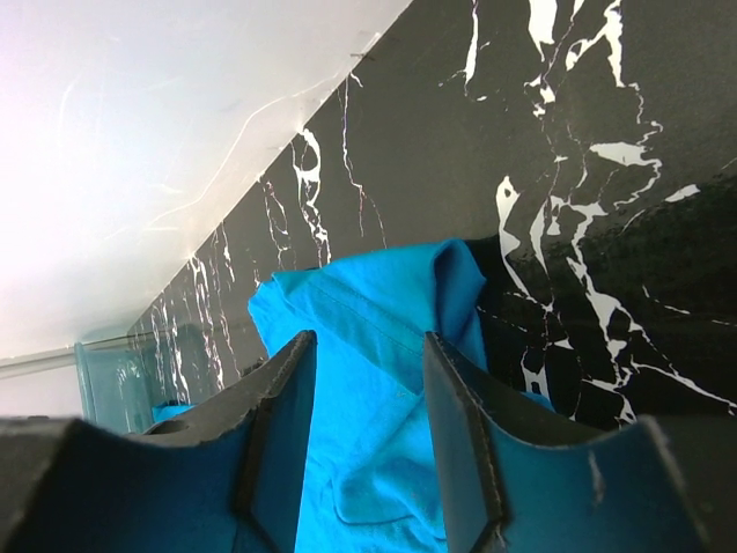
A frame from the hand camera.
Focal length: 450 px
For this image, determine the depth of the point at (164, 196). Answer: about 10.1 inches
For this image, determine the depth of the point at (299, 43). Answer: about 6.2 inches
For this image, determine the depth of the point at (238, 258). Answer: about 12.0 inches
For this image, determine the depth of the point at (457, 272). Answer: about 5.4 inches
